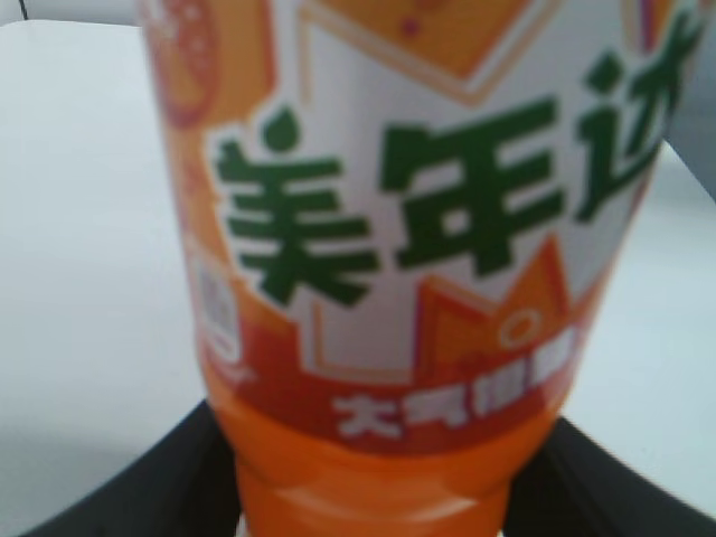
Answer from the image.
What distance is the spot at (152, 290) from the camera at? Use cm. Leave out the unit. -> 25.8
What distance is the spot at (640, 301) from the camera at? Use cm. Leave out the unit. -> 26.5
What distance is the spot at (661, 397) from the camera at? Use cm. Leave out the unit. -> 22.2
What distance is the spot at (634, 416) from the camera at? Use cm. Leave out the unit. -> 21.4
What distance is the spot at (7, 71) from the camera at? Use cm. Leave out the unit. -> 45.4
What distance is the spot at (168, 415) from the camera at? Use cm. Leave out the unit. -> 20.4
